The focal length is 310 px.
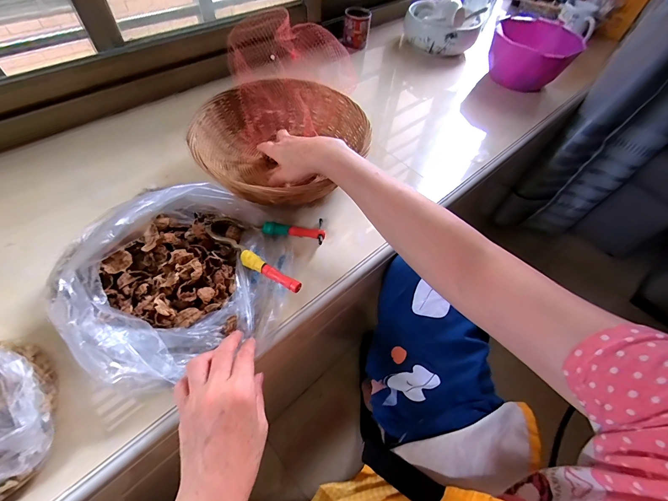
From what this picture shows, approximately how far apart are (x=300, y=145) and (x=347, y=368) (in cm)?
64.1

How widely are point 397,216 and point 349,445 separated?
0.663 metres

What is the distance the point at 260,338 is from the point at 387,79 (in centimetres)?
127.7

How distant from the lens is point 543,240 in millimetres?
1213

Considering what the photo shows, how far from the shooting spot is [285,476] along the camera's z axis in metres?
0.672

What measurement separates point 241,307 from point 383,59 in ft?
3.882

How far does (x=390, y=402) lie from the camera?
1.463 ft

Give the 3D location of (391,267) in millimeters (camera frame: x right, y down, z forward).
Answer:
(84, 24, 453)

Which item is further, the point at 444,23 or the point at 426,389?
the point at 444,23

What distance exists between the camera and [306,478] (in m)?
0.688

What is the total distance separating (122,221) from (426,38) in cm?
86.8

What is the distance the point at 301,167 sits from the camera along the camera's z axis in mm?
396

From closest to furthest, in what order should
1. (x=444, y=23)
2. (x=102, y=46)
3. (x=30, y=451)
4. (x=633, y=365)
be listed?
(x=633, y=365)
(x=30, y=451)
(x=102, y=46)
(x=444, y=23)

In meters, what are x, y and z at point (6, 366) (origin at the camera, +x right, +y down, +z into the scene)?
(-0.298, 0.105, 0.282)

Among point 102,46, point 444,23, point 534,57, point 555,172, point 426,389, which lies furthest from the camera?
point 555,172

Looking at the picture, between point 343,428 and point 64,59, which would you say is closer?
point 64,59

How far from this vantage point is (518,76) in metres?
0.761

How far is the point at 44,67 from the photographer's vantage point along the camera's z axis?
0.547m

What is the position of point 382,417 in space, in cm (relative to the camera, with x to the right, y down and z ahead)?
(6.9, 24.0, 44.5)

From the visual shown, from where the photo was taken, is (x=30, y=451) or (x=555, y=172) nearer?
(x=30, y=451)

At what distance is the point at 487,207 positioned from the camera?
118.2cm

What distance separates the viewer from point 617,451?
8.09 inches

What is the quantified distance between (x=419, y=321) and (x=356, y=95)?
4.323 ft
